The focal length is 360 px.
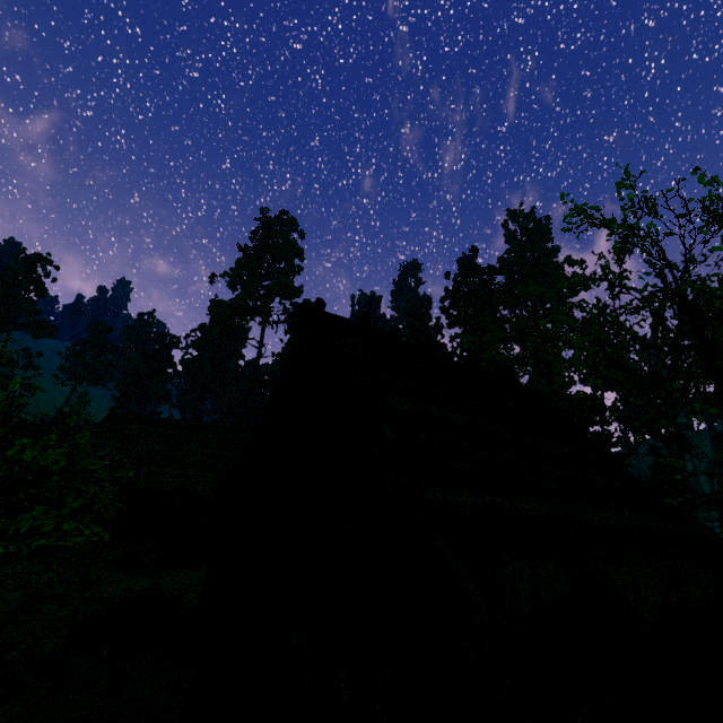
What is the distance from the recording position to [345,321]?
8039 mm

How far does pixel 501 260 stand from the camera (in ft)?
208

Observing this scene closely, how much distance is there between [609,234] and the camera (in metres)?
8.27

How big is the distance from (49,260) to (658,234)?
3121 inches

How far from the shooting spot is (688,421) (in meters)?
10.5

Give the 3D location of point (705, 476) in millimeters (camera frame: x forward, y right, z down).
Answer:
(9969, 9486, 3162)

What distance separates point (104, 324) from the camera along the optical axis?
215 feet

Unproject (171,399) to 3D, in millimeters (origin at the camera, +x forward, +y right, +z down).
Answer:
(79438, -41829, 8316)

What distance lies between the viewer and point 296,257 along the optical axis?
67750mm

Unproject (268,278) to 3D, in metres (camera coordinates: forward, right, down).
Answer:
(65.00, -16.76, -14.93)

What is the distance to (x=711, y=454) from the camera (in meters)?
73.4

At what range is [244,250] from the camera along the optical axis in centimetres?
6756

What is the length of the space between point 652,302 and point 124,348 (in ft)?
267

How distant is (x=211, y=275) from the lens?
210 feet
